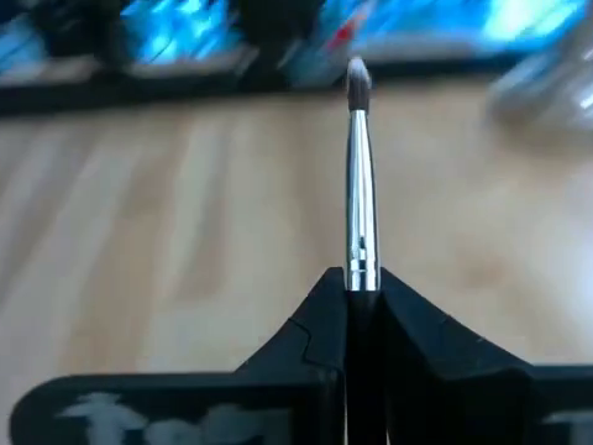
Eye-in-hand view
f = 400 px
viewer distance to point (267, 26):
0.422 m.
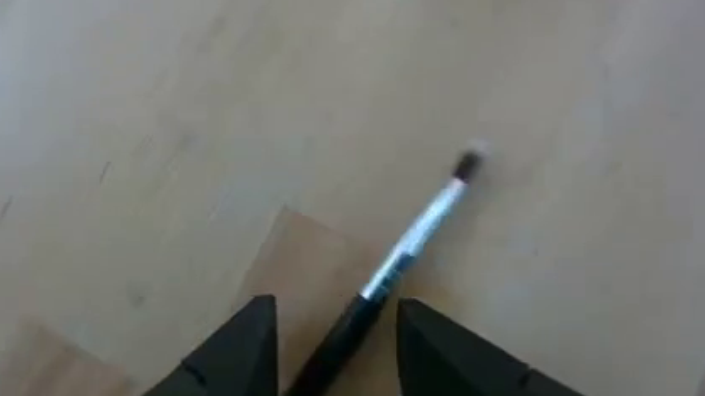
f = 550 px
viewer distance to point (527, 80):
0.115 m.
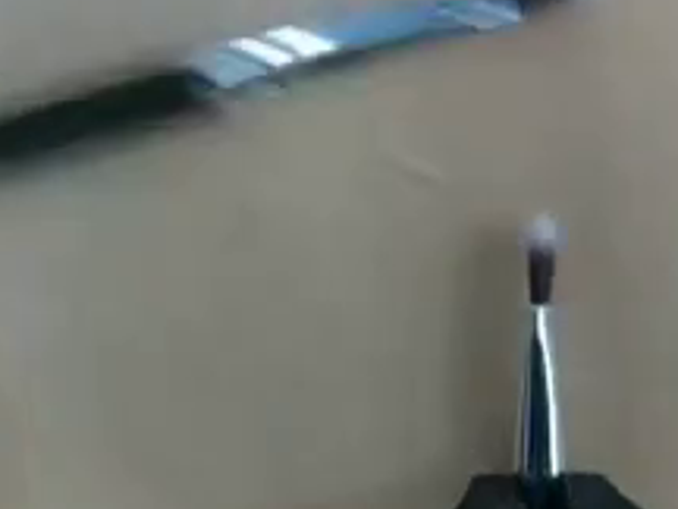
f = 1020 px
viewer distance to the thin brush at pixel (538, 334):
0.105 m.
